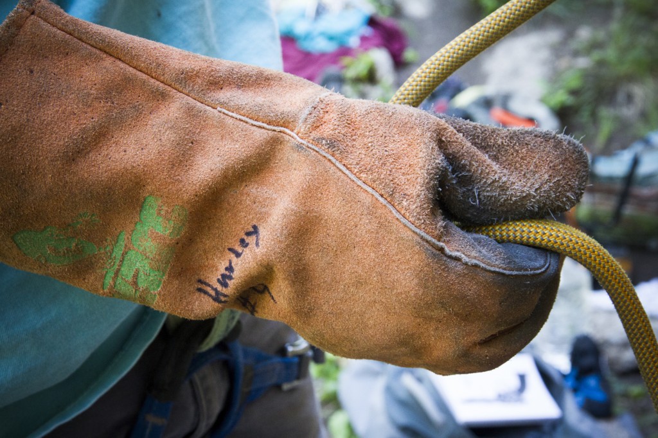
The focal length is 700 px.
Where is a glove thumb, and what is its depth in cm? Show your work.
Location: (509, 173)
Edge pixels: (443, 173), (586, 174)
Span in the image = √((586 - 443)² + (174 - 173)²) = 143 px
True span ≈ 8.2 cm
Depth = focal length × true span / span in the image = 700 × 8.2 / 143 = 40.1 cm
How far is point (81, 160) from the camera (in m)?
0.37
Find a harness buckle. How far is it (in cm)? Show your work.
Location: (303, 360)
Edge pixels: (293, 387), (302, 337)
Span in the image = √((302 - 293)² + (387 - 337)²) = 51 px
True span ≈ 4.3 cm
Depth = focal length × true span / span in the image = 700 × 4.3 / 51 = 59.0 cm
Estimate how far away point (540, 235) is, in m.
0.39
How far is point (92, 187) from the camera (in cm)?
37.6
